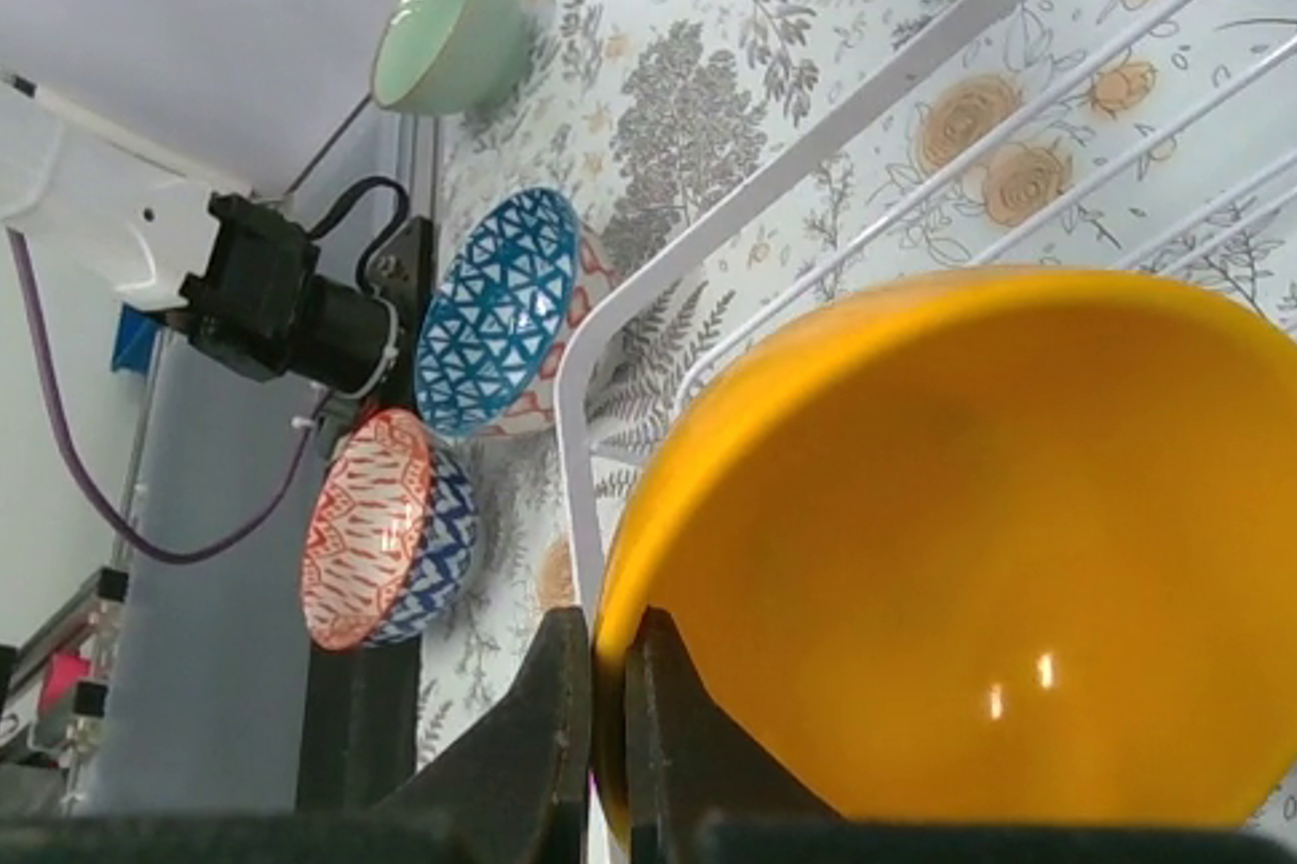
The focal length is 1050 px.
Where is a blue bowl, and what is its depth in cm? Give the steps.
Location: (528, 276)
Opposite edges: (458, 435), (564, 198)
Apparent span = sqrt((564 - 458)^2 + (435 - 198)^2) = 260 px
True span ≈ 11.4 cm
Depth = focal length * true span / apparent span = 1050 * 11.4 / 260 = 46.0 cm
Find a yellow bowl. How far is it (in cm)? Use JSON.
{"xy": [1009, 538], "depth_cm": 17.7}
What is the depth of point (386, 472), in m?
0.535
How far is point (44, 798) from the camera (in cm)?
93.1
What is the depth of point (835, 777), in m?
0.180
